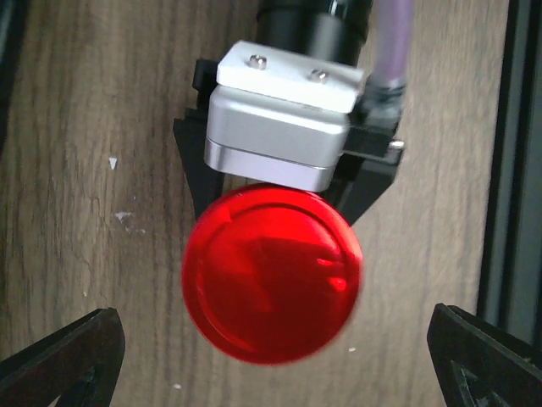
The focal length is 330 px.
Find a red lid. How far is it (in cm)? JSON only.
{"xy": [272, 275], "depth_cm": 11.4}
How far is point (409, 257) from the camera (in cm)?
24.2
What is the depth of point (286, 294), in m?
0.12
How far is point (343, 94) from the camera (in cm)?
10.1
